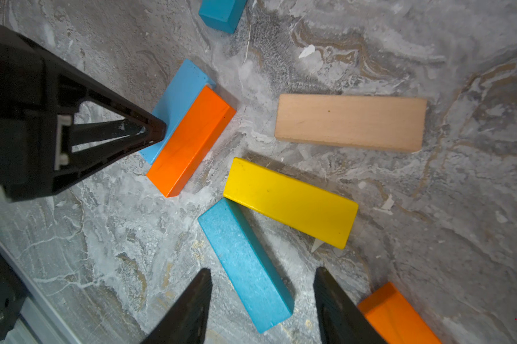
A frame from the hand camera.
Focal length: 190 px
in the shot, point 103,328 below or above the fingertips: below
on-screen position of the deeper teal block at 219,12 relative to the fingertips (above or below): above
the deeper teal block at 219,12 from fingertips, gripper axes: left 38mm / up 124mm / forward 127mm
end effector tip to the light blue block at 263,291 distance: 51mm
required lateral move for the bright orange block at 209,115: left
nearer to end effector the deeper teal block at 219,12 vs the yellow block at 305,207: the yellow block
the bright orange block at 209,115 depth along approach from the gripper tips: 93mm
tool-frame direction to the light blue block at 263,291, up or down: down
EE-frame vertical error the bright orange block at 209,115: up 55mm
